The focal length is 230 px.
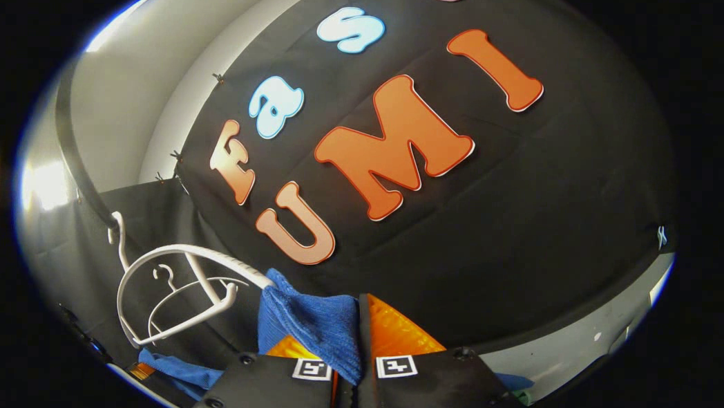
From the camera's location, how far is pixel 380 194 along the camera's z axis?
0.646m

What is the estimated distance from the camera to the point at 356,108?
0.601 meters

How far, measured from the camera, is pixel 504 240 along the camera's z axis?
0.582 meters

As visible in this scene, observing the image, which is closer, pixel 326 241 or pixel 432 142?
pixel 432 142

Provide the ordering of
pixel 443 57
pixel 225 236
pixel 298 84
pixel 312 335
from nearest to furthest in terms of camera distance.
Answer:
pixel 312 335 → pixel 443 57 → pixel 298 84 → pixel 225 236

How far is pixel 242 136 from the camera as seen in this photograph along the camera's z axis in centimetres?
74.6

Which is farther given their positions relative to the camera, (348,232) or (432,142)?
(348,232)

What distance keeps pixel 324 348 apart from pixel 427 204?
1.923 ft

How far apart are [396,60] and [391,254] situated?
0.699 m

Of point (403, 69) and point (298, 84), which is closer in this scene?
point (403, 69)

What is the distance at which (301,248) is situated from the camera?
0.790 metres

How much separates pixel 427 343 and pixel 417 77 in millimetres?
671

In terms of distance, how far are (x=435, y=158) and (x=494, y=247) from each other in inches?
14.58

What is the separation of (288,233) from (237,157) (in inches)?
15.94

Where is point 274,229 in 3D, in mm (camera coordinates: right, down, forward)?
(-334, 114, 796)

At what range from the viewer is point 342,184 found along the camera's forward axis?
67.5cm

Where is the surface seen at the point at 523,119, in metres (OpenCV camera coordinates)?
(0.467, -0.271, 0.464)

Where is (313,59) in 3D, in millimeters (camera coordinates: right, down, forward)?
(-159, -572, 601)

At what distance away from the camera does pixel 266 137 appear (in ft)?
2.347

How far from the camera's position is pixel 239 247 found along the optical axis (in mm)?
887

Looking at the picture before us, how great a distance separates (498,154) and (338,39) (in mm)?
667

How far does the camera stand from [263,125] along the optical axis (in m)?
0.710

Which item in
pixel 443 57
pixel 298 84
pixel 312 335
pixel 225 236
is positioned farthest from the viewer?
pixel 225 236
